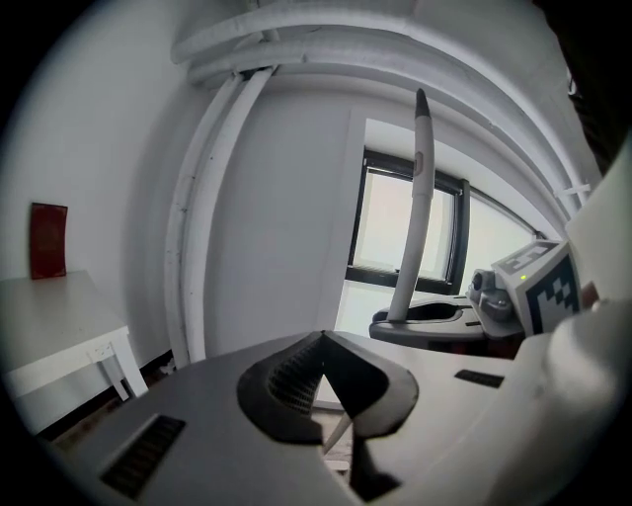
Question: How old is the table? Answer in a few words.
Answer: Can't tell from the photo.

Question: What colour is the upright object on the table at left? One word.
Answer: Red

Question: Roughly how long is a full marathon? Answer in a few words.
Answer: About 42.2 kilometres.

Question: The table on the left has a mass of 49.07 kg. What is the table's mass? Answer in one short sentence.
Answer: The table's mass is 49.07 kg.

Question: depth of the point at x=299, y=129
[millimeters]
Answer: approx. 674 millimetres

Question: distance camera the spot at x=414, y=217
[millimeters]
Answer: approx. 128 millimetres

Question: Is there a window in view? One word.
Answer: Yes

